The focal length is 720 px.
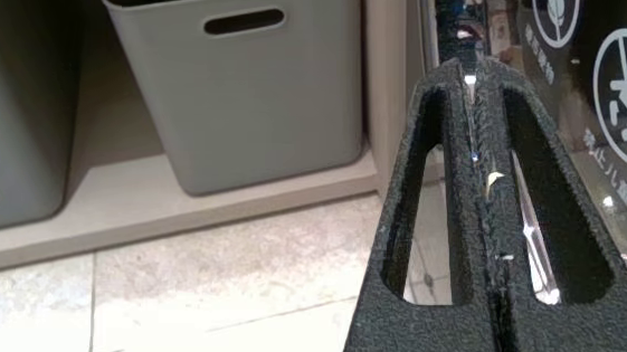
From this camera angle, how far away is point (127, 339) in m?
0.863

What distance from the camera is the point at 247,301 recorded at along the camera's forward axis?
0.875m

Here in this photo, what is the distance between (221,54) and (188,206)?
236 mm

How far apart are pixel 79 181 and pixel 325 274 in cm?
33.3

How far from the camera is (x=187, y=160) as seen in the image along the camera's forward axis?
87.3 centimetres

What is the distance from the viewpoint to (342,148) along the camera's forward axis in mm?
902

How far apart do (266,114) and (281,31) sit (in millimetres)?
120

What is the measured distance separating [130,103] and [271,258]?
1.008 ft

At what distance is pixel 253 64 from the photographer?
2.550 ft

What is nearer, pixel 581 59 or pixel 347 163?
pixel 581 59

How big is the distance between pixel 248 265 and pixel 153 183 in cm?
16.1

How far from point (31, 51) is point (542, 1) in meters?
0.694

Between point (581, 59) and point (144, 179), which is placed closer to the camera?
point (581, 59)

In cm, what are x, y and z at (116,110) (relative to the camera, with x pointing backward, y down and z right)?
(-102.7, -9.1, -26.0)

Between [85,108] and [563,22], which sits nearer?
[563,22]

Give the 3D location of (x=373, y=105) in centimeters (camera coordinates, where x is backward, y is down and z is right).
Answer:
(-84.0, -8.1, 7.2)

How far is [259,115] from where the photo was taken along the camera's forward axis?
83.5 cm

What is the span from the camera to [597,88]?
28.6cm

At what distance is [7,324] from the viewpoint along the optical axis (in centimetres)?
89.0

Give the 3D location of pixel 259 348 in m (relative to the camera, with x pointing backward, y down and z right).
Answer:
(-0.837, 0.187, -0.054)

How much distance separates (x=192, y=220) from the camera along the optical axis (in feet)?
3.053
